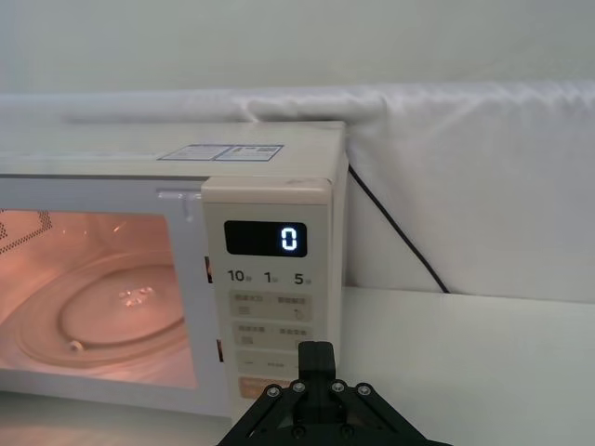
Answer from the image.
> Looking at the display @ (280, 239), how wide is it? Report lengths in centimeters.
2.3 cm
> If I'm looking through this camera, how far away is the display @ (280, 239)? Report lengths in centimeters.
22.9 cm
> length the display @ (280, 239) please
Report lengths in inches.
2.1 in
